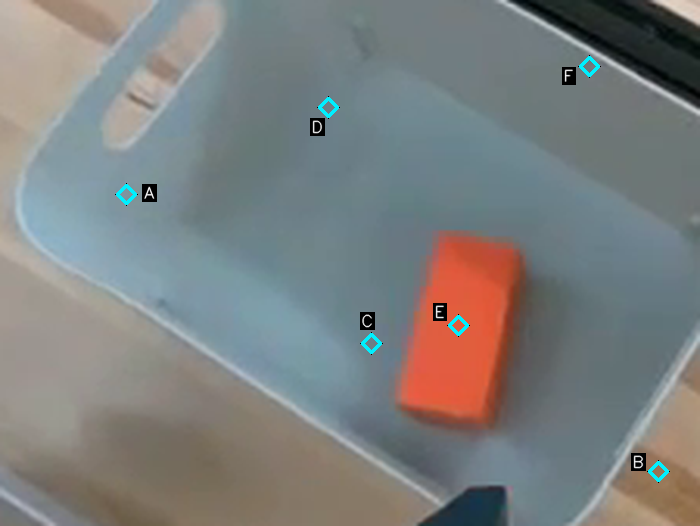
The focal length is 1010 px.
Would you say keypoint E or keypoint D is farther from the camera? keypoint D
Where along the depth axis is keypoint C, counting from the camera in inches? 14.6
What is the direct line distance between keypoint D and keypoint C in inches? 3.7
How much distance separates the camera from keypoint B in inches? 13.1
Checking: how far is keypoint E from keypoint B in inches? 3.4
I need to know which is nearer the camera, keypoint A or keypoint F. keypoint F
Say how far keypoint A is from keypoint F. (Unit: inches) 6.4
